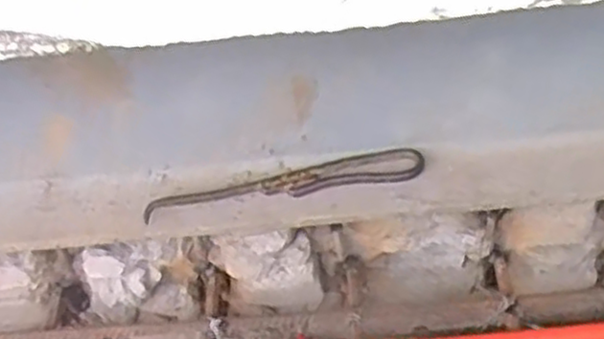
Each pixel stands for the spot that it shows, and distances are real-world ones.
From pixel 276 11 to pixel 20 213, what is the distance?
1.320 ft

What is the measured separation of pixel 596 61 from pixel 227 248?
16.56 inches

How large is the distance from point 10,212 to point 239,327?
27.5cm

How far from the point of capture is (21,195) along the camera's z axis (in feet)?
2.492

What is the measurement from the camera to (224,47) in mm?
640

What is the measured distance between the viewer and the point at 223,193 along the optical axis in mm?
732

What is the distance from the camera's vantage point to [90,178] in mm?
751

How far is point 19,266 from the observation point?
32.61 inches

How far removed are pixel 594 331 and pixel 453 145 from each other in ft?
0.755

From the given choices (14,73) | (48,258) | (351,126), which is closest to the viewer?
(14,73)

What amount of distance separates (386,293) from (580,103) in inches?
12.51

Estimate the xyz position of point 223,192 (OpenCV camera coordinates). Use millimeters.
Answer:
(-76, 23, 733)

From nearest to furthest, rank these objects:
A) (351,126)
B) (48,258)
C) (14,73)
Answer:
(14,73), (351,126), (48,258)

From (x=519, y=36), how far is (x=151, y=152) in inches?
14.04

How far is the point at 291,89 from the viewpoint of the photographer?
0.674 metres

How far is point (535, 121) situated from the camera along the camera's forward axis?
705 millimetres

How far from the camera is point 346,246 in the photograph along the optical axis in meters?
0.827

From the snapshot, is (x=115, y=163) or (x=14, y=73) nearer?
(x=14, y=73)

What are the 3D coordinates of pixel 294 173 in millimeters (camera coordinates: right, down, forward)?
(-7, 4, 732)

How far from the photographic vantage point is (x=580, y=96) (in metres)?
0.694

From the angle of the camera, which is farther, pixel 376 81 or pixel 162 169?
pixel 162 169

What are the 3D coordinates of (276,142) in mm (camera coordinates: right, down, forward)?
(-24, -26, 722)

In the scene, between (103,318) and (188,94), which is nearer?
(188,94)
